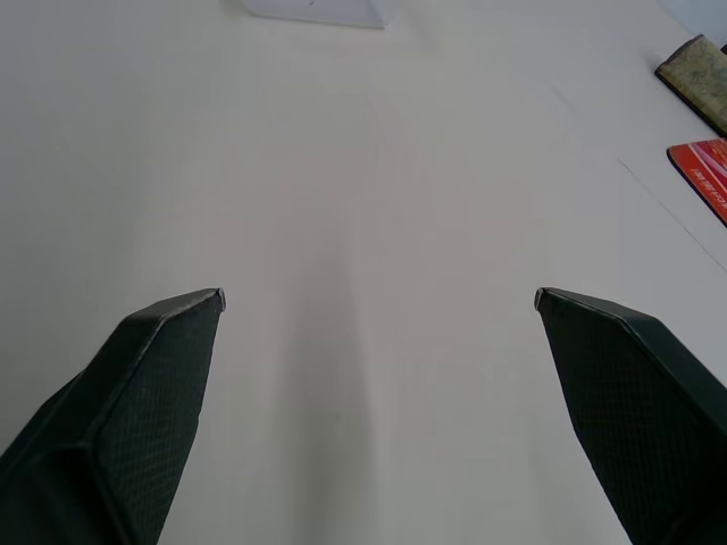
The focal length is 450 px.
[request] Please give distance of pixel (621, 334) from pixel (368, 375). I need it in centimeters. Leave out the unit.
[reply] 10.2
[request] Quick sanity check: pixel (368, 375) more than 8.9 cm out from the camera? Yes or no?
[reply] yes
[request] Distance from camera: which is greater, pixel (367, 439) or pixel (695, 135)?
[reply] pixel (695, 135)
